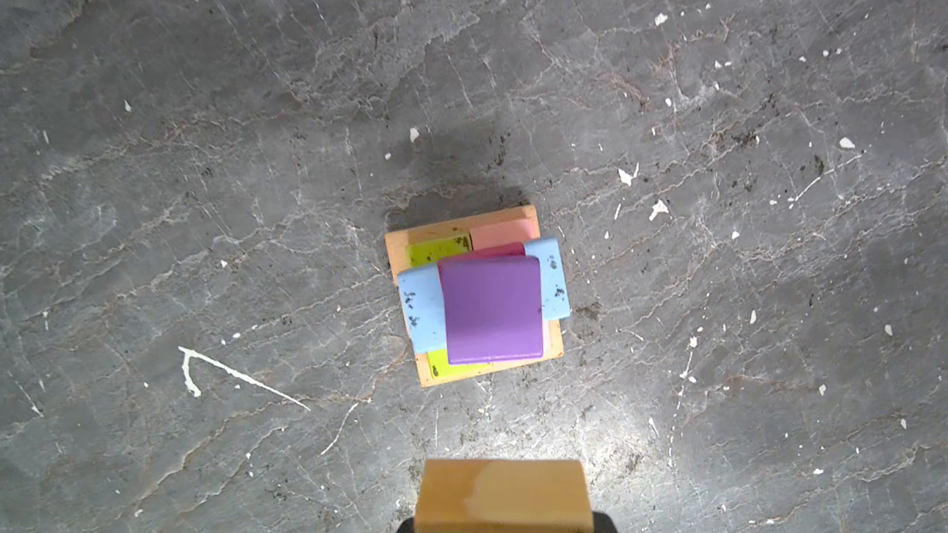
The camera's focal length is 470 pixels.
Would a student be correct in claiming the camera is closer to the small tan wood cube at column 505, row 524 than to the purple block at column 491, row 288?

Yes

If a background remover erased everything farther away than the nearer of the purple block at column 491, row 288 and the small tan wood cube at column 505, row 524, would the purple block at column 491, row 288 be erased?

Yes

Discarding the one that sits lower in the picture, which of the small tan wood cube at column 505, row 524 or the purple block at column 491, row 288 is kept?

The purple block

